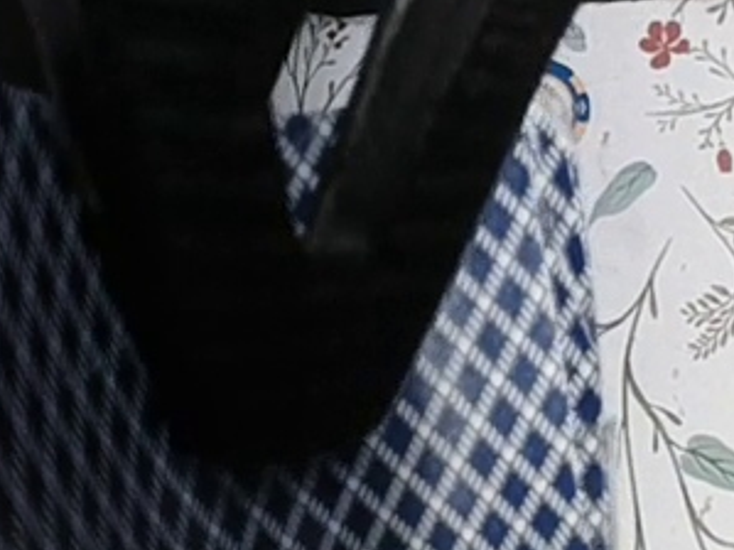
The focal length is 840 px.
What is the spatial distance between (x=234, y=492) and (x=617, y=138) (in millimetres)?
251

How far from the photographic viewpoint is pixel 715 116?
27.0 centimetres

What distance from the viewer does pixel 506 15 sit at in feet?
0.180

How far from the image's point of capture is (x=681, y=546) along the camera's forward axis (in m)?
0.253

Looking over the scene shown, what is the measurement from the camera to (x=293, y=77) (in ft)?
1.082

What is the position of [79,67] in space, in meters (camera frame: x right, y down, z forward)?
(-0.015, -0.010, 0.041)

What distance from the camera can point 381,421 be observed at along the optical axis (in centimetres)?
6.2

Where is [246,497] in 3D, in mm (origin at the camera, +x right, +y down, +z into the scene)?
(-9, 16, 58)

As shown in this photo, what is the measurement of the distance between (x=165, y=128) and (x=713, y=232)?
0.256m

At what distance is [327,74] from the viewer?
32.4 centimetres

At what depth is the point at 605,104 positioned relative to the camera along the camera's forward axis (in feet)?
0.931

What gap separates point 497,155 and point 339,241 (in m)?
0.013

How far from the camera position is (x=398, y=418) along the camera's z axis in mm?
62

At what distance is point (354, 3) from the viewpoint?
32.1 centimetres

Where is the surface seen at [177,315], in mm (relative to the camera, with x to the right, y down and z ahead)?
(-11, 2, 48)
